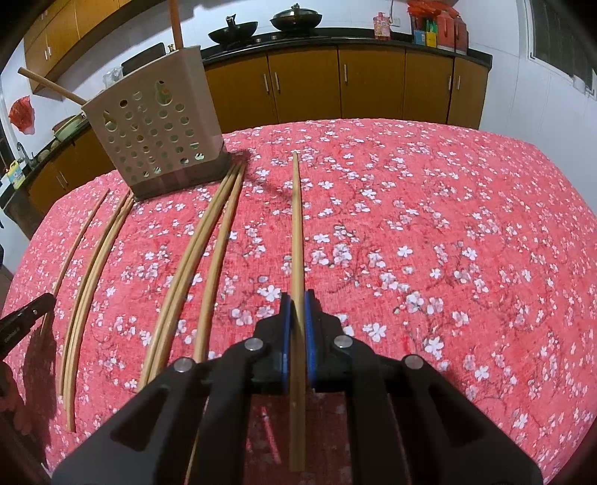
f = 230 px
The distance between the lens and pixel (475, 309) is four inches.
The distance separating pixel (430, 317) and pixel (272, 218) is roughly five inches.
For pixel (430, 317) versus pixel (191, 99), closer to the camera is pixel (430, 317).
